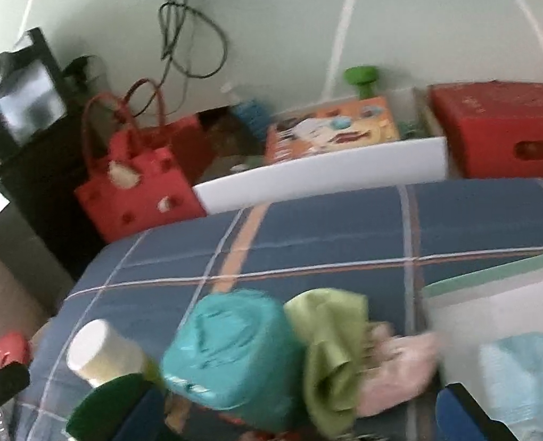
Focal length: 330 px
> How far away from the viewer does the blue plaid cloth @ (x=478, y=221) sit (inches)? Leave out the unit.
12.5
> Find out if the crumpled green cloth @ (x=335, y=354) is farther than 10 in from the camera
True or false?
false
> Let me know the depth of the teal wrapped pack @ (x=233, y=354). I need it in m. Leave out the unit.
0.184
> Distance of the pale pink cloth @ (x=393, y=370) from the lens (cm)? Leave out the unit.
18.0
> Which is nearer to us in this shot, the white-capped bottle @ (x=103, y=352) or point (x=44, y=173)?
white-capped bottle @ (x=103, y=352)
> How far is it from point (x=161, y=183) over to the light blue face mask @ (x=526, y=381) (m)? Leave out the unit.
0.607
